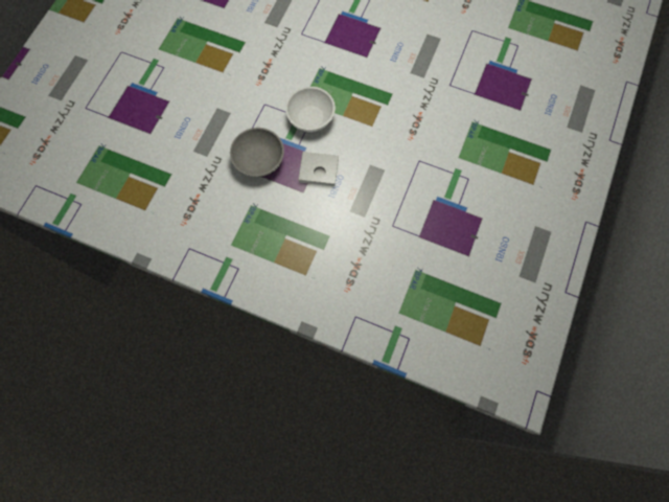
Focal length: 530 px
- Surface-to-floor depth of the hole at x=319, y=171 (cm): 1
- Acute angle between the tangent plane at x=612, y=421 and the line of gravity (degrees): 0
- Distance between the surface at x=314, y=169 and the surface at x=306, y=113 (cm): 11
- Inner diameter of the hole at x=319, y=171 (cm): 2
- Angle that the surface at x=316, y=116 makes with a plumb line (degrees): 90
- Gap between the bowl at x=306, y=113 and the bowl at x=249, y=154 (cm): 3
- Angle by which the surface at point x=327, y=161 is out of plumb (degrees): 89
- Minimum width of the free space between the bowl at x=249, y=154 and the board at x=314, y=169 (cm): 3
